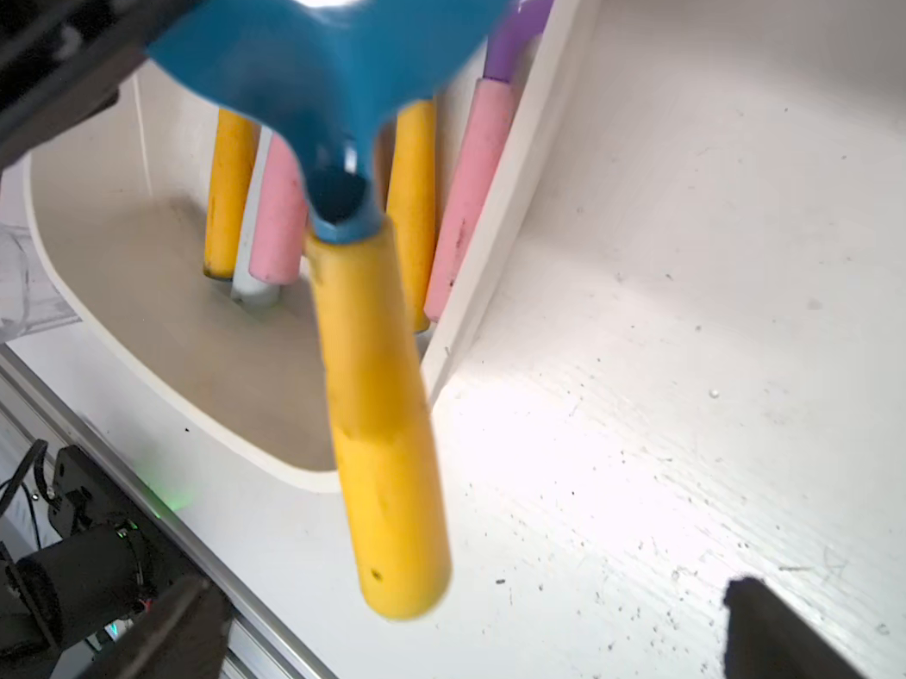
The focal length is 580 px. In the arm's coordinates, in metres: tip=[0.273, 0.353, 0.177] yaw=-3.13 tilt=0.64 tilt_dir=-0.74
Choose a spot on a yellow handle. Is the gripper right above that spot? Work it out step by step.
Yellow handle: pixel (215, 258)
Where the gripper would land: (652, 392)
Gap right in the picture: about -0.229 m
Gap up in the picture: about 0.051 m
Picture right, in the arm's axes = (cos(yaw), sin(yaw)) = (cos(-3.13), sin(-3.13)) = (-1.000, -0.012)
Picture up, in the arm's axes = (-sin(yaw), cos(yaw)) = (0.012, -1.000)
Move = gap right * picture right + gap up * picture up = -0.229 * (-1.000, -0.012) + 0.051 * (0.012, -1.000) = (0.230, -0.048) m
Goal = tip + move = (0.273, 0.353) + (0.230, -0.048) = (0.503, 0.305) m
Length of the move = sqrt(0.230^2 + (-0.048)^2) = 0.235 m
Lined up (within 0.02 m)? 0.235 >= 0.02, so no
